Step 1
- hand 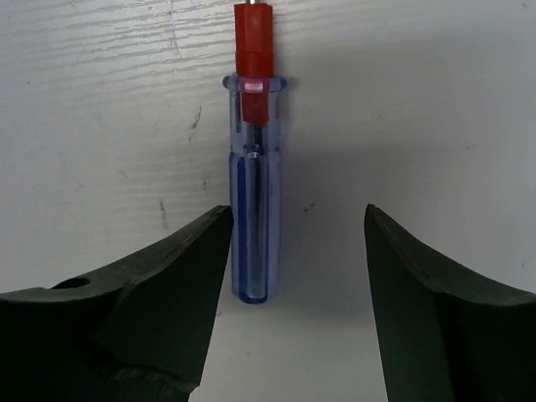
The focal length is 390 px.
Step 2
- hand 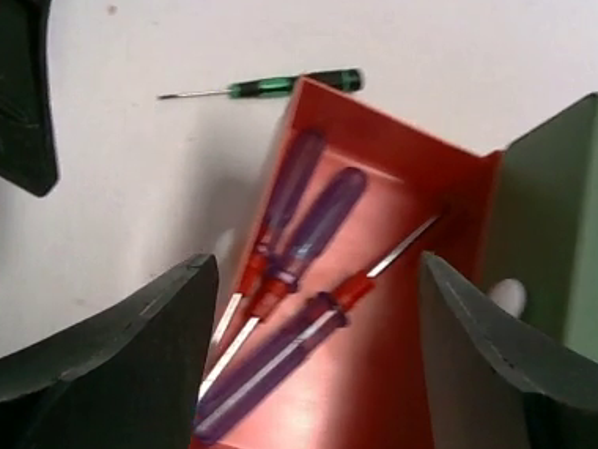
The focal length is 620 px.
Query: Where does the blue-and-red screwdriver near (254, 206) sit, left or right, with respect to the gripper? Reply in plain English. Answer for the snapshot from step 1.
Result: Left, as far as I can tell.
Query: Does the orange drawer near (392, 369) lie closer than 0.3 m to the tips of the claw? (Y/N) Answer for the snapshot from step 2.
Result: Y.
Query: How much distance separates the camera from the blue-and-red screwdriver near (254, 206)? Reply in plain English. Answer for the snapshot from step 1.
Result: It's about 0.151 m away.
